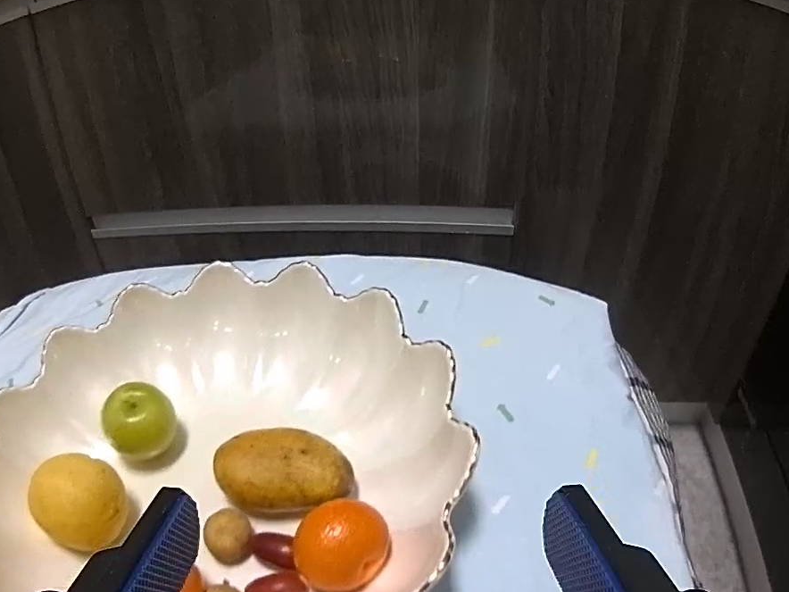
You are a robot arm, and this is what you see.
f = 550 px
Which way must the mango move to reach the green apple, left or right?
Left

Relative to the photo, should the mango be pushed down or up so it arrives at the white scalloped bowl seen at column 274, row 337?
Up

If the robot picked up the green apple, would it need to carry it left or right to reach the white scalloped bowl seen at column 274, row 337?
Right

